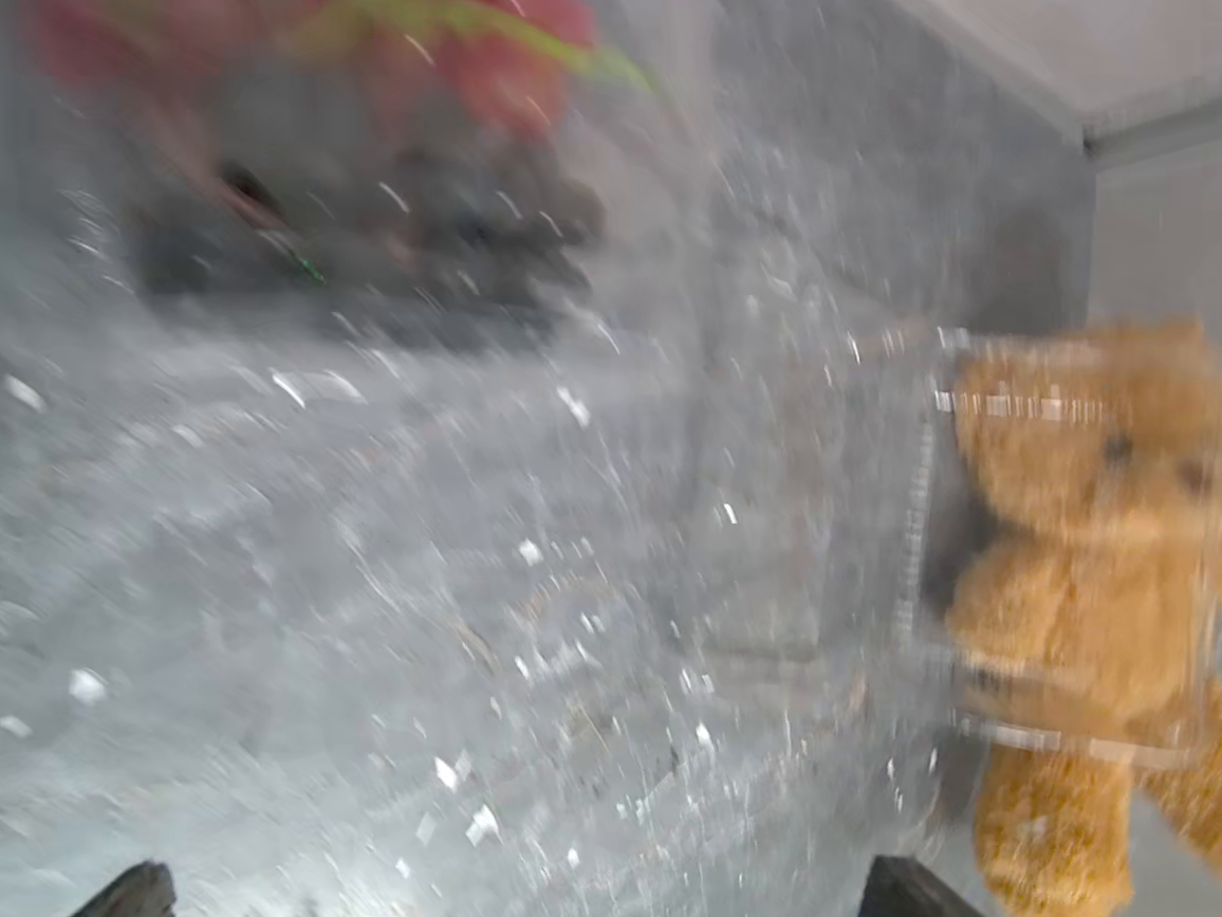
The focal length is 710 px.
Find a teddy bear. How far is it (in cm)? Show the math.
Position in the image: (1099, 423)
Edges: (1116, 324), (1180, 840)
Apparent size = sqrt((1180 - 1116)**2 + (840 - 324)**2) = 520 px
True size ~ 27.7 cm
Depth = focal length * true size / apparent size = 710 * 27.7 / 520 = 37.8 cm
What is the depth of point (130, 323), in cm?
18.0
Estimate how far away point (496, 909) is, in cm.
25.2
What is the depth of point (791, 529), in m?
0.333
